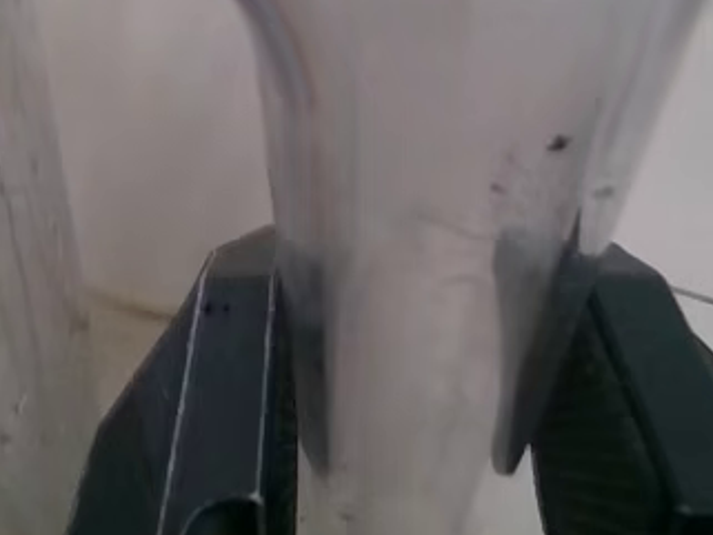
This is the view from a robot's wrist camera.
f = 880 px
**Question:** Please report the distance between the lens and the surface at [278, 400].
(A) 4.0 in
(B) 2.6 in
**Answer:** (B) 2.6 in

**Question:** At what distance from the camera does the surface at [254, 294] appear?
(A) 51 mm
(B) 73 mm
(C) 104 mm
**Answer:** (B) 73 mm

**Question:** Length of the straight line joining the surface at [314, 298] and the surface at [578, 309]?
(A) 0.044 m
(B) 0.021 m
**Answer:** (B) 0.021 m

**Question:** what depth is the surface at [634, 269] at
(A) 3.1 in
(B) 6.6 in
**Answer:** (A) 3.1 in

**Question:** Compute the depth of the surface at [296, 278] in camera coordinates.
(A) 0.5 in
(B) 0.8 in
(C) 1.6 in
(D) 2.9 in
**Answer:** (D) 2.9 in

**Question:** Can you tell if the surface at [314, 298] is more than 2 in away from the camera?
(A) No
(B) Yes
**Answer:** (B) Yes

